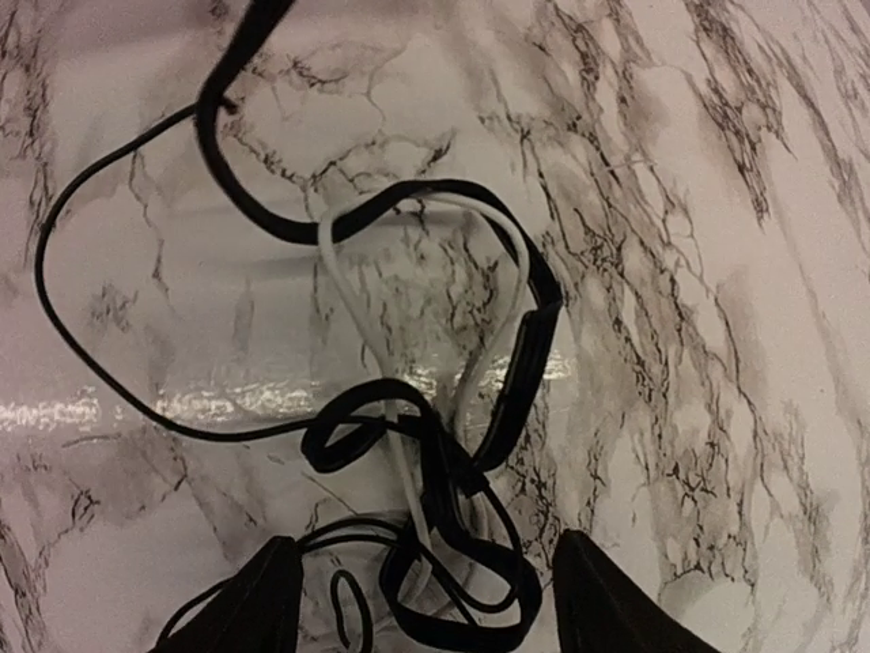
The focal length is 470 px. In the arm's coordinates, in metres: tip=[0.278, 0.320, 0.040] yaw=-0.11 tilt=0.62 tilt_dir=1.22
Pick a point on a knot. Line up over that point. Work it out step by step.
Knot: at (449, 531)
Going straight down, the gripper lands at: (411, 526)
Offset right in the image: about 0.010 m
Offset up in the image: about -0.001 m
Image right, in the arm's axes = (cos(yaw), sin(yaw)) = (cos(-0.11), sin(-0.11)) = (0.994, -0.110)
Image up, in the arm's axes = (-sin(yaw), cos(yaw)) = (0.110, 0.994)
Move = offset right * image right + offset up * image up = 0.010 * (0.994, -0.110) + (-0.001) * (0.110, 0.994) = (0.010, -0.002) m
Target = tip + move = (0.278, 0.320) + (0.010, -0.002) = (0.288, 0.318) m
Length of the move = sqrt(0.010^2 + (-0.002)^2) = 0.010 m
Lined up to begin with (within 0.02 m)? 0.010 < 0.02, so yes
